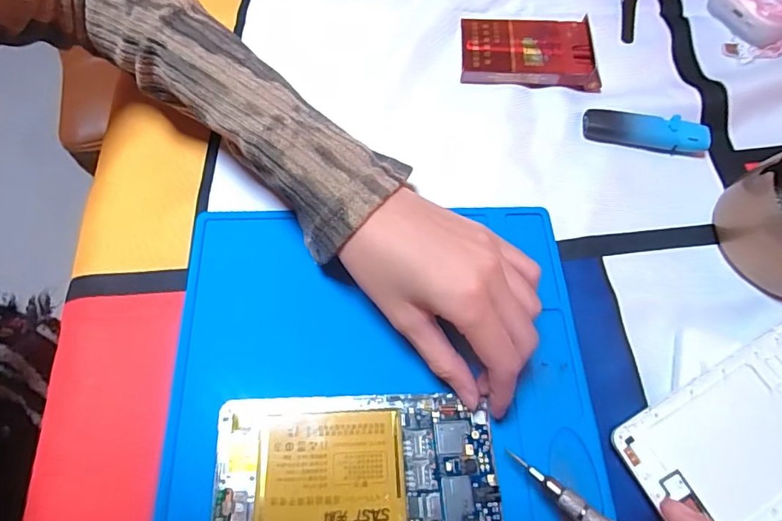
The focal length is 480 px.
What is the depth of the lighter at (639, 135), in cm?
34.2
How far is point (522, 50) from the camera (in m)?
0.360
